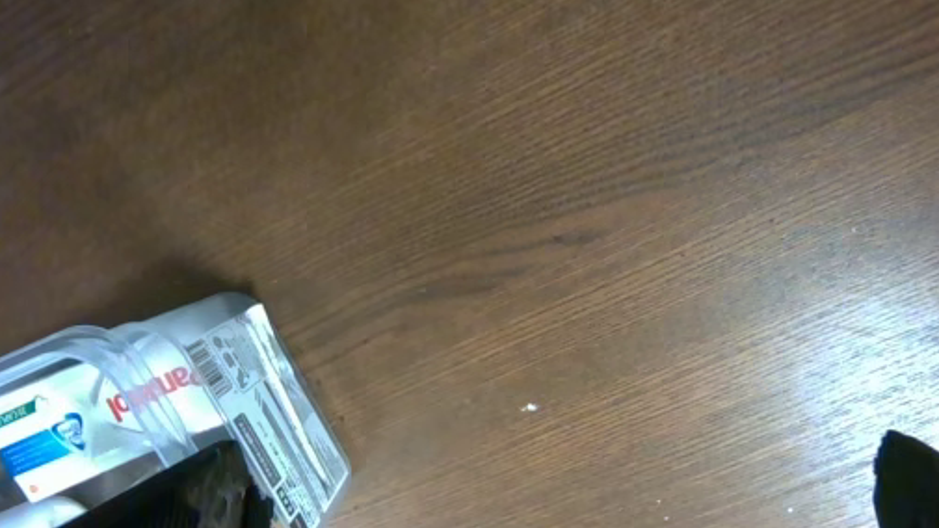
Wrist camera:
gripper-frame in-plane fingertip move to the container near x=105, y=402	Left by 7in, then down by 4in
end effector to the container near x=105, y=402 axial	5in
